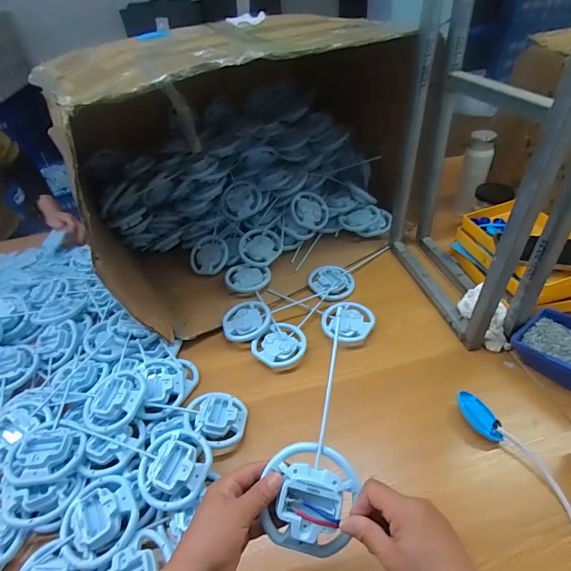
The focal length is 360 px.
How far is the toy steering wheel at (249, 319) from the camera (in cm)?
74.5
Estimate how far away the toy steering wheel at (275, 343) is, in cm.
69.9
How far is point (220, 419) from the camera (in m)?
0.576
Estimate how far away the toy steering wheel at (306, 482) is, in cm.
38.5
